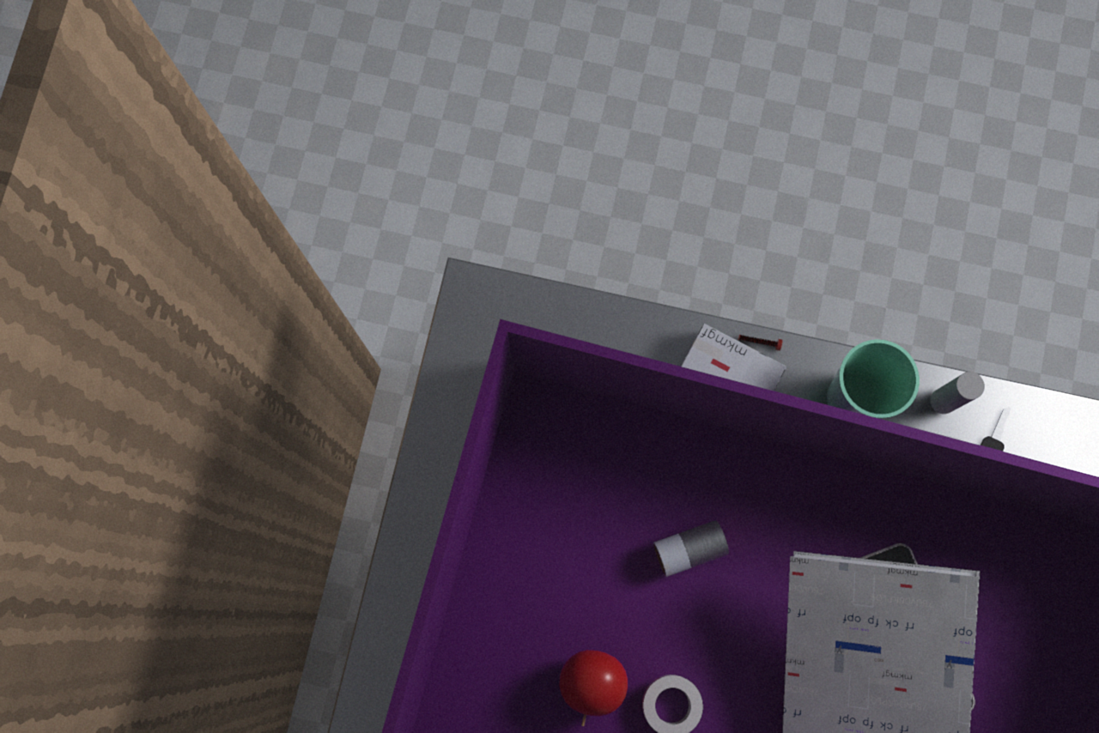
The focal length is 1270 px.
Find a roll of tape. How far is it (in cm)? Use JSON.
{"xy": [692, 699], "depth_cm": 112.7}
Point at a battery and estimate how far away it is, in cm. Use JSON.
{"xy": [691, 548], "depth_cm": 113.9}
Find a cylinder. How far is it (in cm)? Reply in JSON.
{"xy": [957, 392], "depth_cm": 112.4}
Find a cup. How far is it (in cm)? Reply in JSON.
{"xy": [875, 380], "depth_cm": 118.7}
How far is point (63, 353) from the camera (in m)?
0.846
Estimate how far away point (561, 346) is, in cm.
104.0
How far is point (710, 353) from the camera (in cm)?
117.3
